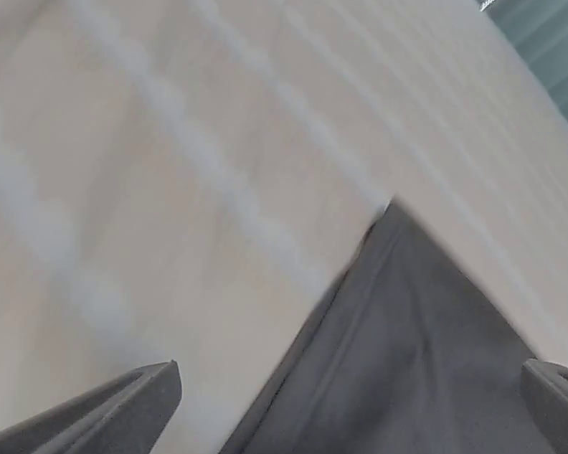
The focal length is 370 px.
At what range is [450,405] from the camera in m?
0.165

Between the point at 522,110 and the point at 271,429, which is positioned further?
the point at 522,110

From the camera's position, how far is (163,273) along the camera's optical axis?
0.137m

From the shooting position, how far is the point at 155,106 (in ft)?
0.532

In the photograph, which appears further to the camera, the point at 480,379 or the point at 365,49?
the point at 365,49

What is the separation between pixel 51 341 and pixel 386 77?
300mm

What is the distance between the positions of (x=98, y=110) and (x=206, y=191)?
5.7 centimetres

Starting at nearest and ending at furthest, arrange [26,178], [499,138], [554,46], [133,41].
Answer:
[26,178], [133,41], [499,138], [554,46]

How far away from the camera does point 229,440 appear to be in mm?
123

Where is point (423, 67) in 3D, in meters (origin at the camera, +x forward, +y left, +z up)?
(0.358, -0.147, 0.171)

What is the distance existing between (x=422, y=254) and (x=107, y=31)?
208 mm

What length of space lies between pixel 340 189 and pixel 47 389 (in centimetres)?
16.3

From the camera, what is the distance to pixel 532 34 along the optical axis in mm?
1038

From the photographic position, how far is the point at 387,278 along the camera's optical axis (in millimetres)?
190

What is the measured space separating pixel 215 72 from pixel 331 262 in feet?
0.386

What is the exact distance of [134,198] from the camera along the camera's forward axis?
0.466ft

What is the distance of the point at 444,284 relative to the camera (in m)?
0.205

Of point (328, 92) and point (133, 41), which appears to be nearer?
point (133, 41)

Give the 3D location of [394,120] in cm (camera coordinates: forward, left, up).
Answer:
(27.2, -8.5, 8.3)

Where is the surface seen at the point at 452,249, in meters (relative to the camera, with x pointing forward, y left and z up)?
(0.240, -0.115, -0.017)

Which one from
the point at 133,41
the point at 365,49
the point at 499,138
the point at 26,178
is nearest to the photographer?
the point at 26,178

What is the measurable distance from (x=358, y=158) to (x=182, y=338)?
5.88 inches

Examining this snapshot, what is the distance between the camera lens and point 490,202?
0.303 metres
